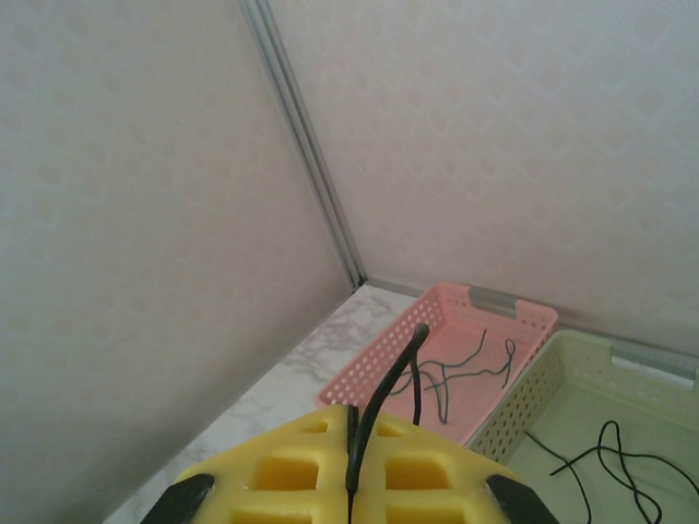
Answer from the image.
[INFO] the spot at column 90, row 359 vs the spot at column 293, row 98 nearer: The spot at column 90, row 359
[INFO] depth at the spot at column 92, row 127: 592 millimeters
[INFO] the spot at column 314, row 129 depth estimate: 818 millimeters
